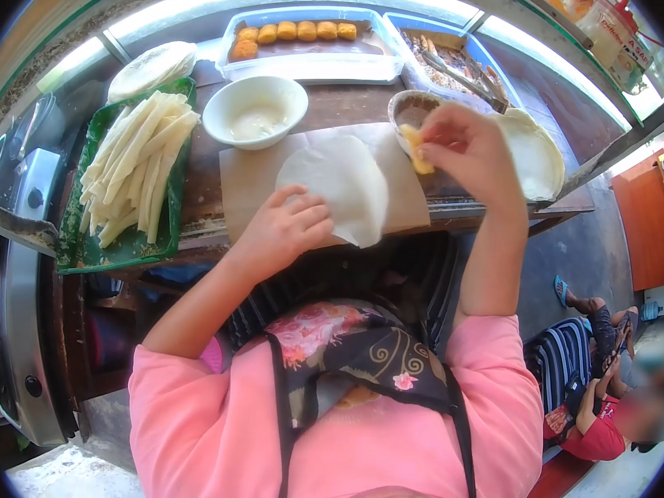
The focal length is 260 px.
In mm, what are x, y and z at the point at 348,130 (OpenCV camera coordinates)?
(27, -196, 392)

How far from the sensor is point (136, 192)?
0.27 meters

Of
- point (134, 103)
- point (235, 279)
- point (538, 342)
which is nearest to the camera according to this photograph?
point (235, 279)

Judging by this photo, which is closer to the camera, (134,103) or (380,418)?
(380,418)

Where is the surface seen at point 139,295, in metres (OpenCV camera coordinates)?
(-0.609, 0.143, 0.628)

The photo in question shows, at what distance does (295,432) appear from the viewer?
0.577 feet

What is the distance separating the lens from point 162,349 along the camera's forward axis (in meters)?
0.26

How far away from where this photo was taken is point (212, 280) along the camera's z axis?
11.19 inches

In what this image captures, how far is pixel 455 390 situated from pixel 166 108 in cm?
50.4

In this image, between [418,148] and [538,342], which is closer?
[418,148]

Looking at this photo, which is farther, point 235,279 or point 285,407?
point 235,279

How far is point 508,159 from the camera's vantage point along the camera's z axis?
17.5cm

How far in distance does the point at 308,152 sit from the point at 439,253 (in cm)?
42.7

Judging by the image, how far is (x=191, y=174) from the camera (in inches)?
13.56

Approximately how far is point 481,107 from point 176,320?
0.66 metres

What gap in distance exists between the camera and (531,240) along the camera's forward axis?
1.34m

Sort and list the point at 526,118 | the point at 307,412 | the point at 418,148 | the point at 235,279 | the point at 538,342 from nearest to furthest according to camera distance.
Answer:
1. the point at 307,412
2. the point at 418,148
3. the point at 235,279
4. the point at 526,118
5. the point at 538,342

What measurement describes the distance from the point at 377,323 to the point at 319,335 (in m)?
0.11

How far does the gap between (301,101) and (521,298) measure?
169.6cm

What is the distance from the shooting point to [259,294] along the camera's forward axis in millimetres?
510

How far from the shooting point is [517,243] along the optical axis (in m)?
0.21

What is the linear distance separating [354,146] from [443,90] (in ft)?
0.81

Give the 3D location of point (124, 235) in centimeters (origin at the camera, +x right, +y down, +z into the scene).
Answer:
(-32.3, -2.3, 30.1)
